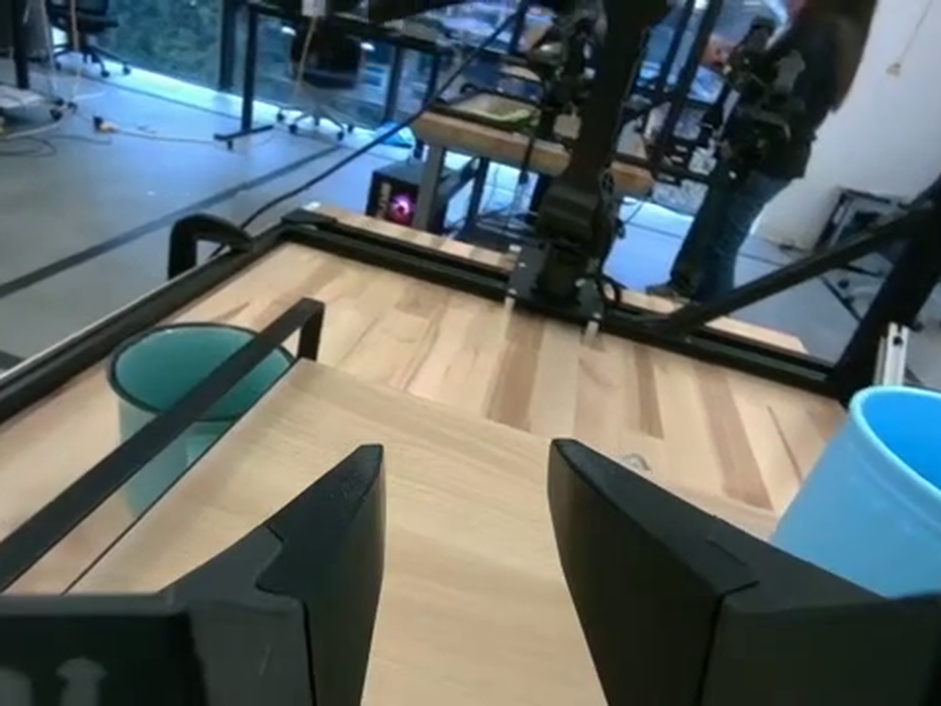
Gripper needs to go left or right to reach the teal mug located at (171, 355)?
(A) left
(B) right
(A)

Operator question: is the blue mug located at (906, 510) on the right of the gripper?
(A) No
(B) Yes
(B)

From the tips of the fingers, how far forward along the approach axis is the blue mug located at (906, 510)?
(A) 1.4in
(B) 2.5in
(A)

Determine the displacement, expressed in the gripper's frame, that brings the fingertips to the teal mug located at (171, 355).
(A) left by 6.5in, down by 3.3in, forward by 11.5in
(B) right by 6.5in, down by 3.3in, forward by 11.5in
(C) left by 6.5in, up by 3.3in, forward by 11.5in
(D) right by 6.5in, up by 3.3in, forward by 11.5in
(A)

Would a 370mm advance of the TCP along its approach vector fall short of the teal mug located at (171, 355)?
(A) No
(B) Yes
(A)

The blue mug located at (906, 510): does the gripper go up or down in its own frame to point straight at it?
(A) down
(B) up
(A)

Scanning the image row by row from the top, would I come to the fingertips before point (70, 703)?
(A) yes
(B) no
(A)

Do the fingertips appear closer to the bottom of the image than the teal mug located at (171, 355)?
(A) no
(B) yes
(B)

